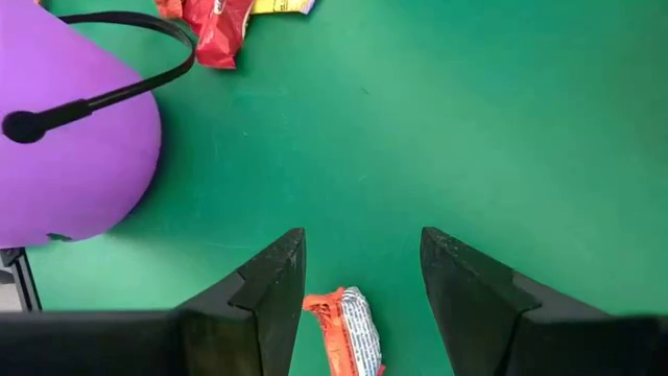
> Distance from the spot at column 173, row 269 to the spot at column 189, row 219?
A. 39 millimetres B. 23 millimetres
A
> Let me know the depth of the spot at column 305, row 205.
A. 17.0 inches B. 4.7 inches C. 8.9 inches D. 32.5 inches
C
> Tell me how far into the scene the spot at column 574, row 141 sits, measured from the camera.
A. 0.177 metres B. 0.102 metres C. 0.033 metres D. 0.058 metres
A
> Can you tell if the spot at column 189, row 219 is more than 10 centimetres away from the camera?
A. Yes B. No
A
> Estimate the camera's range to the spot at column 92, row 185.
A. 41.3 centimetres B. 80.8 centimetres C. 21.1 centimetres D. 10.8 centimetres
C
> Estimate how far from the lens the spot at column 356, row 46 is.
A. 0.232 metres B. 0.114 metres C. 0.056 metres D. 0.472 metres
A
